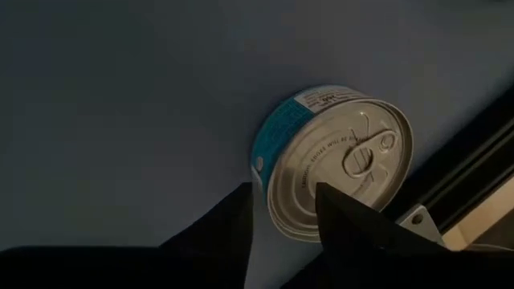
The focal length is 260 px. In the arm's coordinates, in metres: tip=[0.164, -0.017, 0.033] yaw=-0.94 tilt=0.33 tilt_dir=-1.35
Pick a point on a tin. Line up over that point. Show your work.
Tin: at (334, 137)
Where the gripper would land: (276, 179)
Gap right in the picture: about 0.027 m
Gap up in the picture: about 0.016 m
Picture right, in the arm's axes = (cos(yaw), sin(yaw)) = (cos(-0.94), sin(-0.94)) = (0.590, -0.808)
Picture up, in the arm's axes = (-sin(yaw), cos(yaw)) = (0.808, 0.590)
Move = gap right * picture right + gap up * picture up = 0.027 * (0.590, -0.808) + 0.016 * (0.808, 0.590) = (0.029, -0.012) m
Goal = tip + move = (0.164, -0.017) + (0.029, -0.012) = (0.193, -0.029) m
Distance to move = sqrt(0.029^2 + (-0.012)^2) = 0.031 m
Lined up already (within 0.02 m)? 0.031 >= 0.02, so no
